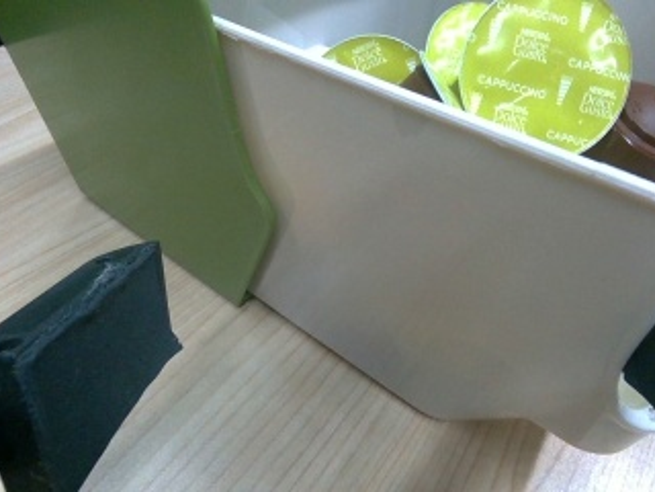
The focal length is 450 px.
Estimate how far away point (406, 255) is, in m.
0.098
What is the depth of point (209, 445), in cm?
14.8
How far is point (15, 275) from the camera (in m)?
0.197
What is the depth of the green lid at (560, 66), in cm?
12.9
